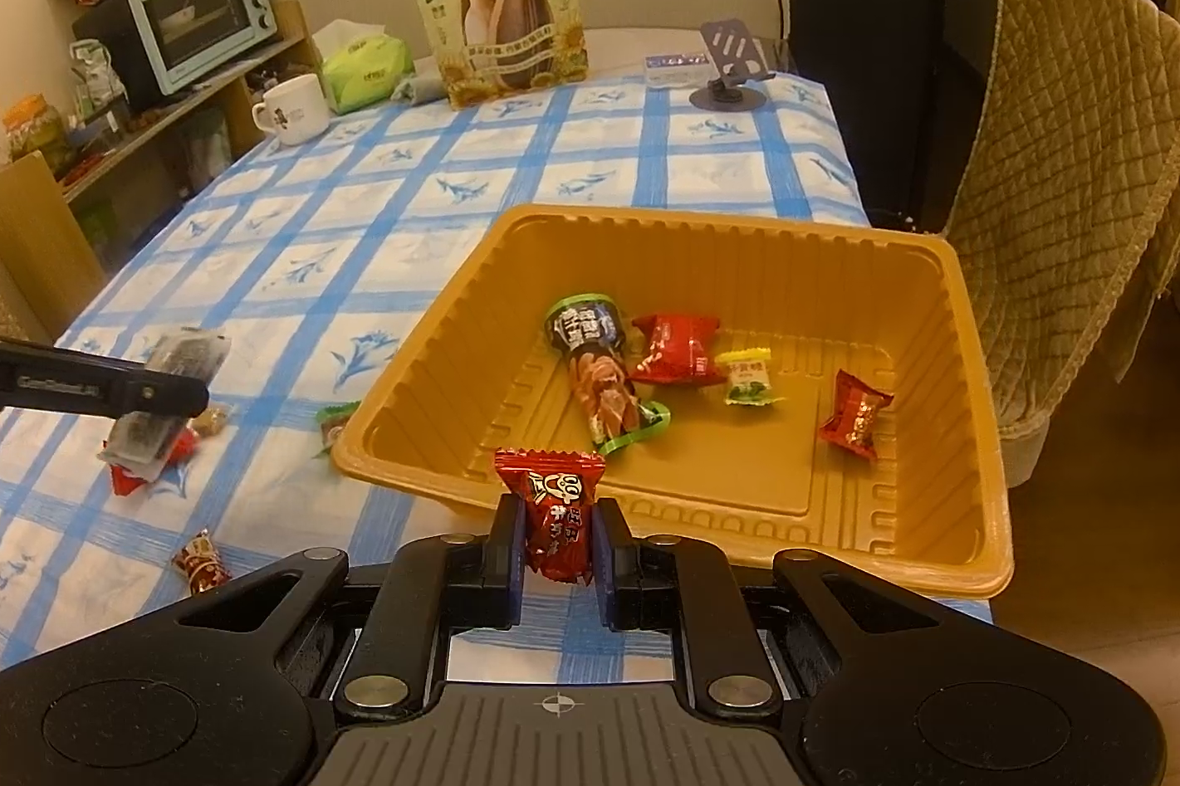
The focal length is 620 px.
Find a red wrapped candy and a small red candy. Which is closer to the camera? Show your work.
Red wrapped candy: at (555, 512), depth ≈ 13.2 cm
Small red candy: at (204, 562), depth ≈ 28.3 cm
Comparison: 13.2 < 28.3
Answer: red wrapped candy
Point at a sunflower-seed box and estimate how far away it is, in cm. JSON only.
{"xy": [497, 14], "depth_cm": 67.8}
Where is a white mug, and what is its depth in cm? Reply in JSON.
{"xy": [294, 109], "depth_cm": 75.7}
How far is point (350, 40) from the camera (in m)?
0.83
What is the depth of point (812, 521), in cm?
26.8
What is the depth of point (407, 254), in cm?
50.0
